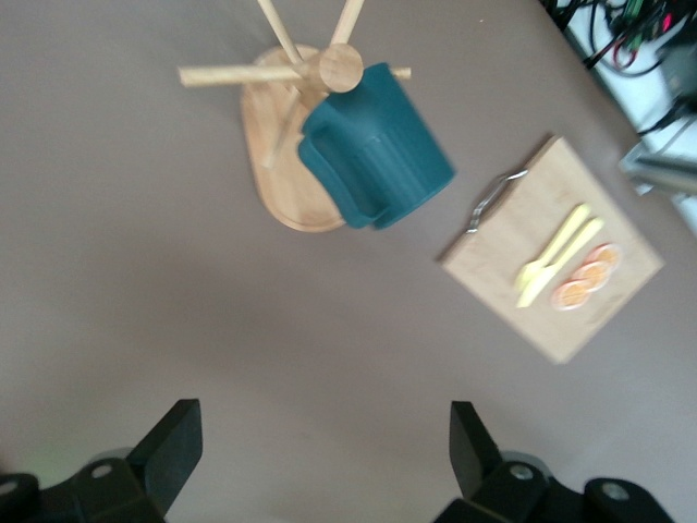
Along the viewing direction, how far away is the spot at pixel 208,380? I need it in inches. Answer in JSON. -> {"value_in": 24.1}
depth from camera for the spot at pixel 440,384
I need it in inches. Answer in JSON. -> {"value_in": 28.3}
What is the depth value of the spot at pixel 141,101? I need it in inches. Answer in JSON. -> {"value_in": 18.1}
The spot at pixel 33,96 — depth? I need it in inches. Answer in JSON. -> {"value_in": 17.1}
how far away is the spot at pixel 141,101 from the spot at pixel 440,384
I need it in inches. Answer in JSON. -> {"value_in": 23.6}
Which is further into the scene, the spot at pixel 402,471 or the spot at pixel 270,335? Answer in JSON. -> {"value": "spot at pixel 402,471"}
From where this photo was taken, how far away is the spot at pixel 565,375? I need it in inches. Answer in JSON. -> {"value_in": 30.7}
What's the distance between the spot at pixel 33,96 and the spot at pixel 208,380? I need it in inches. Answer in JSON. -> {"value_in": 15.9}
